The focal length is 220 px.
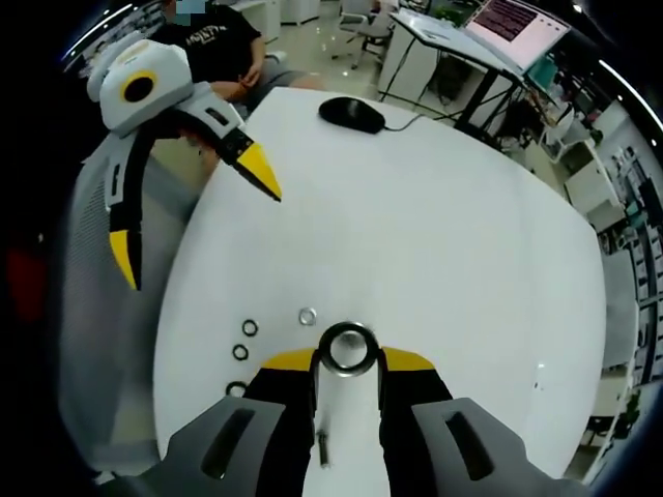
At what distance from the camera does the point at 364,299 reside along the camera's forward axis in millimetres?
232

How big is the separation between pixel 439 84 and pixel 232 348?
2.183 meters

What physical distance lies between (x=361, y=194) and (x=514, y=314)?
0.960 ft

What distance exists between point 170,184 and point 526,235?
1.864ft

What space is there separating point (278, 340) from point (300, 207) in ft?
0.504

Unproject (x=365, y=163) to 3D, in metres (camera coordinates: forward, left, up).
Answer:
(0.290, -0.036, 0.128)

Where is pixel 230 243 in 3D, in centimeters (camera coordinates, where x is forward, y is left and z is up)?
(23.4, 12.7, 1.1)

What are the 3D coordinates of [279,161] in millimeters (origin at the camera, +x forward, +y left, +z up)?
(277, 83, 128)

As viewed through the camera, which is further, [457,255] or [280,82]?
[280,82]

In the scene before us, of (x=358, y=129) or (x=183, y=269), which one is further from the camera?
(x=358, y=129)

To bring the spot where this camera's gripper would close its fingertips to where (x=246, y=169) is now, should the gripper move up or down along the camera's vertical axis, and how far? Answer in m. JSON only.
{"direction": "up", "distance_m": 0.124}

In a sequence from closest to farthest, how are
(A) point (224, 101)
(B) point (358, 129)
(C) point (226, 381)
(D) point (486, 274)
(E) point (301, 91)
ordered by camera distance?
(A) point (224, 101) → (C) point (226, 381) → (D) point (486, 274) → (B) point (358, 129) → (E) point (301, 91)

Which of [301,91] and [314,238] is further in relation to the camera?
[301,91]

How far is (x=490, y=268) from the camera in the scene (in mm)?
263

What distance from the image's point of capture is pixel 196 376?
0.181 meters

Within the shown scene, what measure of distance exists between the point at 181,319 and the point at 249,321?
0.089 metres

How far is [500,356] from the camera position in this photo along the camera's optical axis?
22.4 cm

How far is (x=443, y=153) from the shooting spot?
32.2 cm

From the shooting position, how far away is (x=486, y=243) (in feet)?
0.902

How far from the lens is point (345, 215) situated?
26.0 centimetres

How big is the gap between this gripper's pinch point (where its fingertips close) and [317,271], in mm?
121

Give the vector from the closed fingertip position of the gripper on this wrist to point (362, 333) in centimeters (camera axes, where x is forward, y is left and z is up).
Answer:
(0.3, -1.0, 1.2)

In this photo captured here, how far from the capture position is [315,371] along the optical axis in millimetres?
89

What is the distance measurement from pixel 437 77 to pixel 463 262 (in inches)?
76.81

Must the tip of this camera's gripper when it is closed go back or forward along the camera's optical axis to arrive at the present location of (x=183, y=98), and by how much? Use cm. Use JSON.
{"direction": "back", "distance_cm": 1.8}

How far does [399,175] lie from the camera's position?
0.953 feet

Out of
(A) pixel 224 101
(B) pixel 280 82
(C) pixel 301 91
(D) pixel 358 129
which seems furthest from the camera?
(B) pixel 280 82
